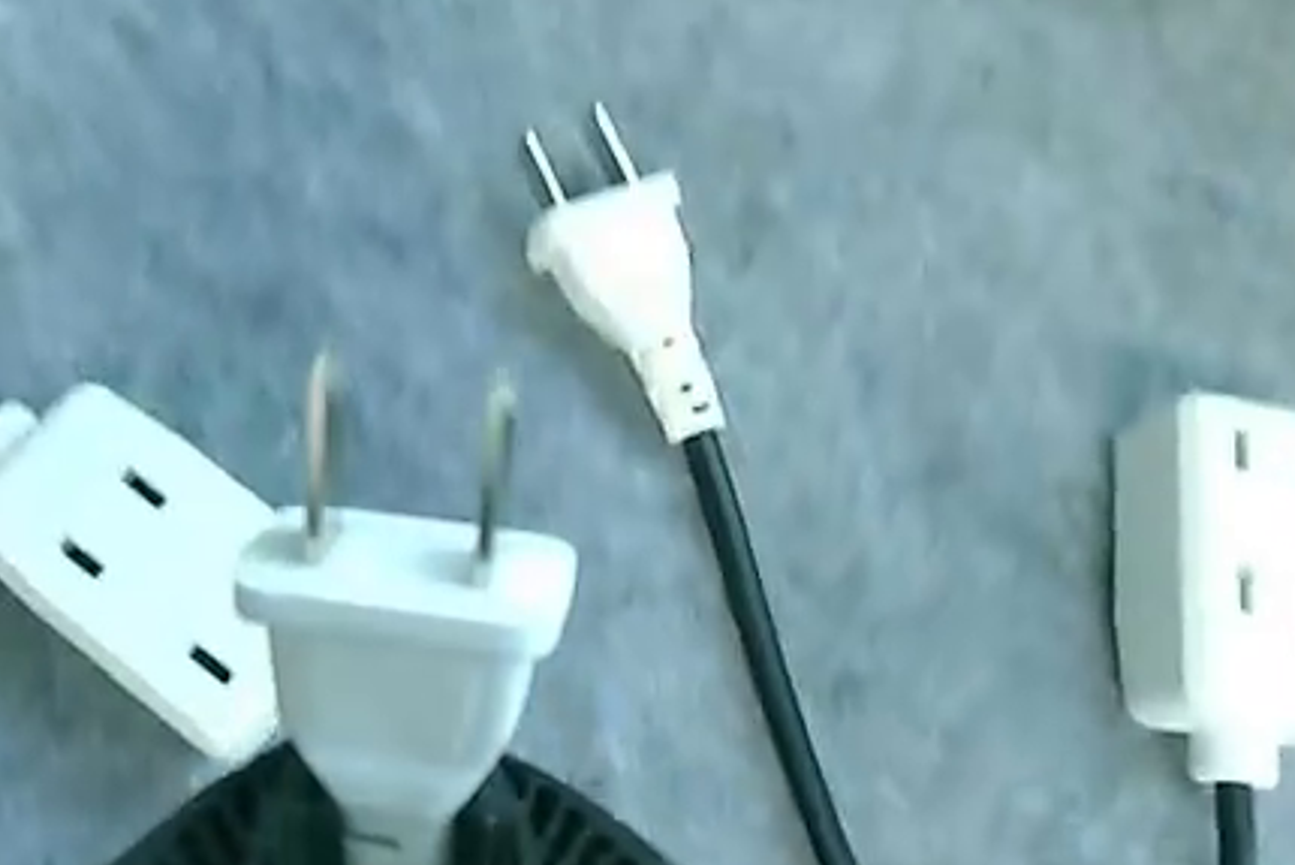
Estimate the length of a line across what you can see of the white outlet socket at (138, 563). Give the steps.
True size: about 2.9 cm
Edge pixels: (71, 644), (218, 469)
Size in pixels = sqrt((218 - 71)^2 + (644 - 469)^2) = 229 px
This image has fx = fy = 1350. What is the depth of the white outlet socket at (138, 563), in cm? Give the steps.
Depth = focal length * true size / size in pixels = 1350 * 2.9 / 229 = 17.1 cm
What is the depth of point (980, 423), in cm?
21.8
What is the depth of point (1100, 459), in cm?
22.0
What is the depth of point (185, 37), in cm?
21.5
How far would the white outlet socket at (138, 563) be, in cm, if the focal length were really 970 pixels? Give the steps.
Depth = focal length * true size / size in pixels = 970 * 2.9 / 229 = 12.3 cm
